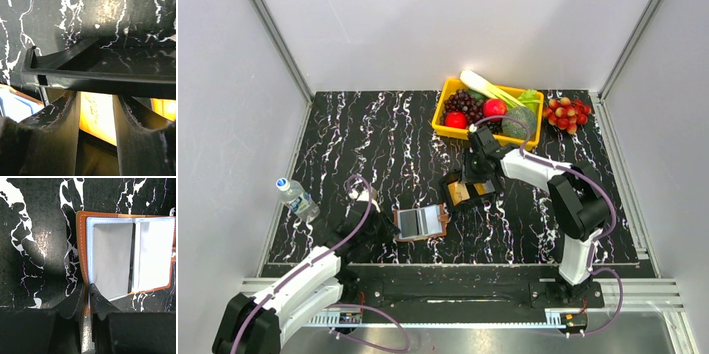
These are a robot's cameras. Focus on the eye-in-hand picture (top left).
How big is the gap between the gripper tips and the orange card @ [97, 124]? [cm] 5.5 centimeters
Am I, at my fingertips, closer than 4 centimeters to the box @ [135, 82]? no
